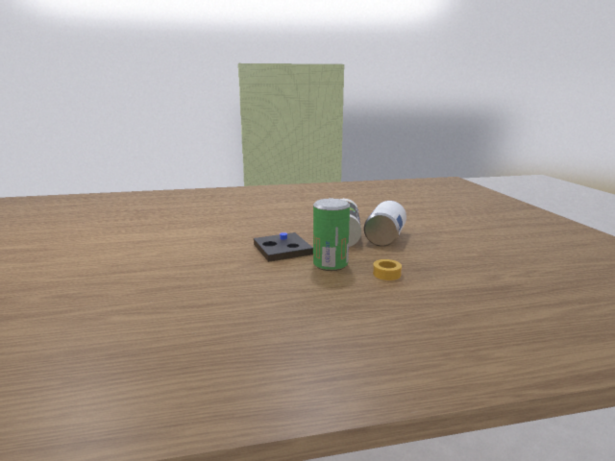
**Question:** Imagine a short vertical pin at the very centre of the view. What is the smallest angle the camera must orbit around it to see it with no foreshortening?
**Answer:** about 19 deg

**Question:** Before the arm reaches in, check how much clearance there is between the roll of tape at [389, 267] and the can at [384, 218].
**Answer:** about 11 cm

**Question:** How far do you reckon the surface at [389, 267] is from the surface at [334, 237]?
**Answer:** about 12 cm

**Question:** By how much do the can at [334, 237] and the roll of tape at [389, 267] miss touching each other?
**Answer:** about 5 cm

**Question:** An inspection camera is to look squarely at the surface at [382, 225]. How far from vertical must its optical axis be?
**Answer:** about 90 deg

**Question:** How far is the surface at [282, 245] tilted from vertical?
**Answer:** about 89 deg

